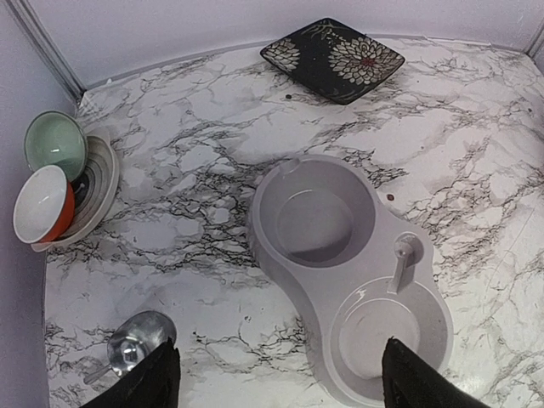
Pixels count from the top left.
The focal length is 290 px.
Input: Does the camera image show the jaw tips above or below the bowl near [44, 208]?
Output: below
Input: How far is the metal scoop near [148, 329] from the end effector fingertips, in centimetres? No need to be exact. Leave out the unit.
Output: 27
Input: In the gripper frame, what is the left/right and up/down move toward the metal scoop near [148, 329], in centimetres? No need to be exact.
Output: left: 15, down: 17
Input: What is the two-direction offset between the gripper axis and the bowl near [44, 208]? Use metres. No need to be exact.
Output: left: 0.33, down: 0.04
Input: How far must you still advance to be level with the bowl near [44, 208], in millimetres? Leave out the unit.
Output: 226
